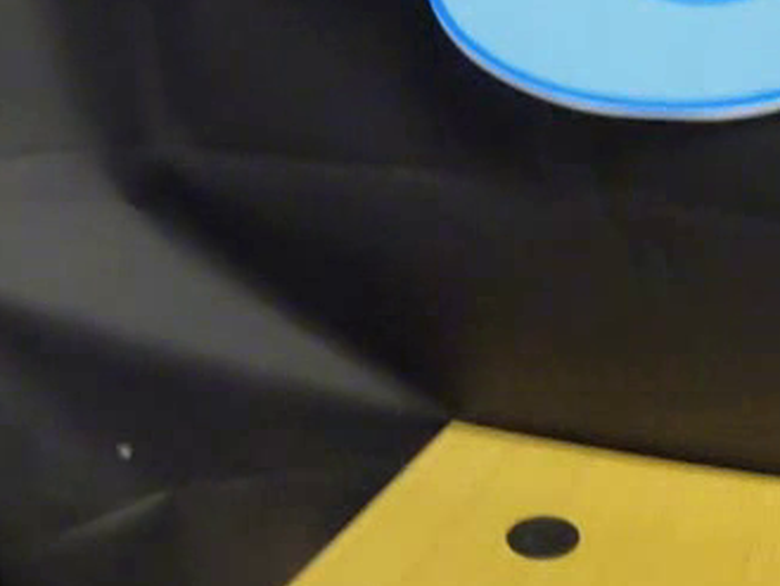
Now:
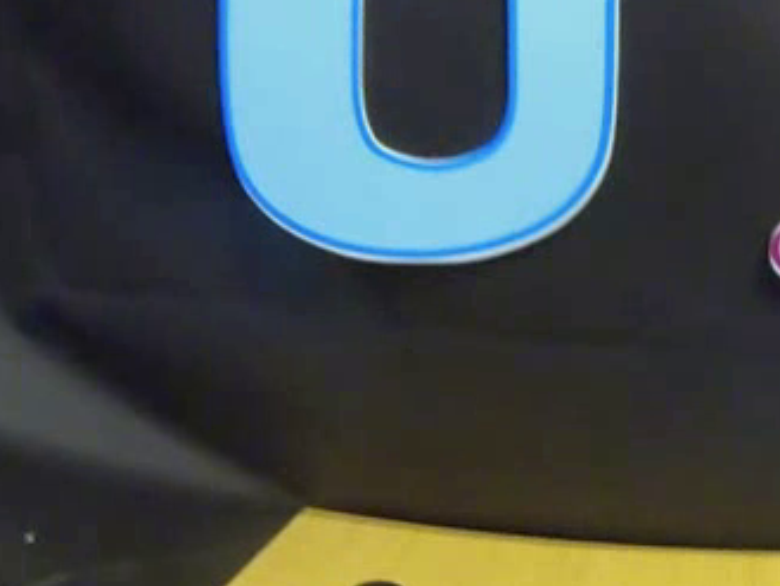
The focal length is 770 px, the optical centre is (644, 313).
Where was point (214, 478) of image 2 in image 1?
[353, 383]
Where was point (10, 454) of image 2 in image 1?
[106, 349]
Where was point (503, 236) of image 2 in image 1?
[775, 89]
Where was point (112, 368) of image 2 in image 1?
[242, 249]
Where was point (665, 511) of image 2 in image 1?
out of view
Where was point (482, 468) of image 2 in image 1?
[694, 385]
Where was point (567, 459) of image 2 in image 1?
out of view
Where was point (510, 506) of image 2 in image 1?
[718, 432]
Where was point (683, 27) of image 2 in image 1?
out of view
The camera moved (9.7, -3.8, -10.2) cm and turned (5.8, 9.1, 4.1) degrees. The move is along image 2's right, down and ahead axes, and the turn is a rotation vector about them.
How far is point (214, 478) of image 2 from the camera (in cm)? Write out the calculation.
Same point in image 1: (353, 383)
Lens distortion: too large to triangulate
Depth ≈ 66.3 cm
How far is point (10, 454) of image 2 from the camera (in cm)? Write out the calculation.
Same point in image 1: (106, 349)
Lens distortion: too large to triangulate
Depth ≈ 54.5 cm
